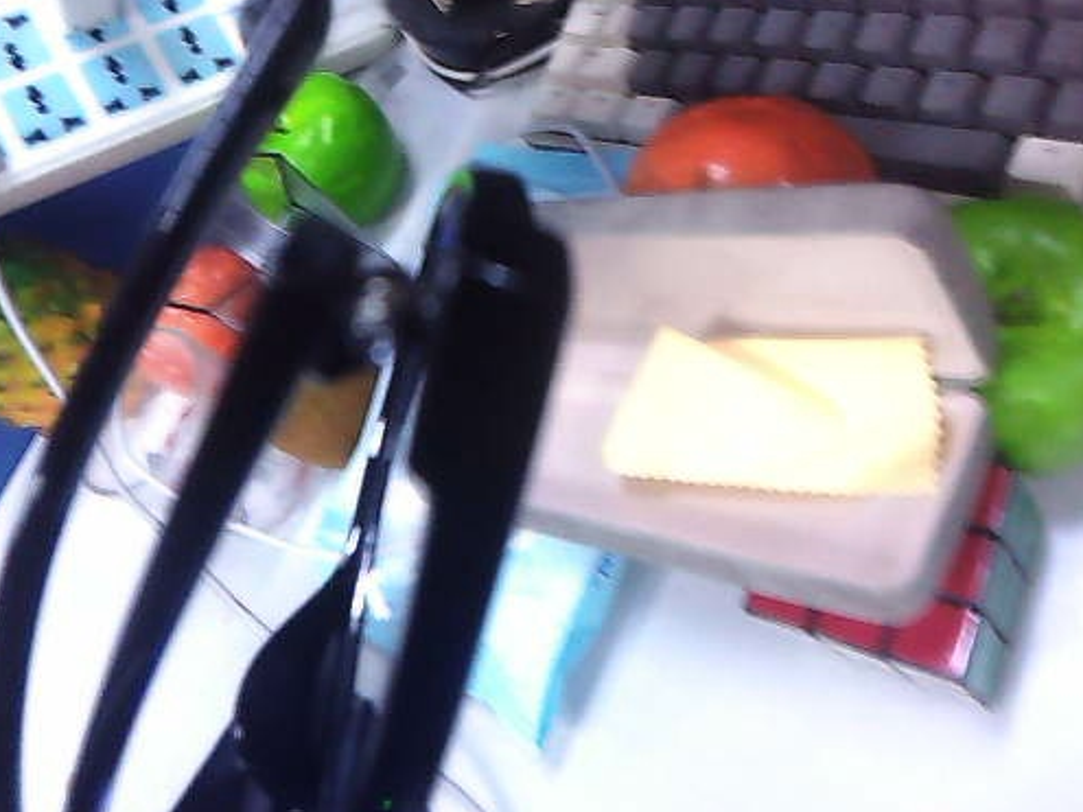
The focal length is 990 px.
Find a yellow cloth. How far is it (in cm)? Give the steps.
Location: (821, 416)
Edges: (769, 489), (775, 338)
Size in the image = sqrt((775 - 769)**2 + (489 - 338)**2) = 151 px
Physical size ~ 4.3 cm
Depth = focal length * physical size / size in the image = 990 * 4.3 / 151 = 28.2 cm
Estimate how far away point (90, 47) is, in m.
0.504
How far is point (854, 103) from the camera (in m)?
0.342
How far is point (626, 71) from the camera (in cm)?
41.4
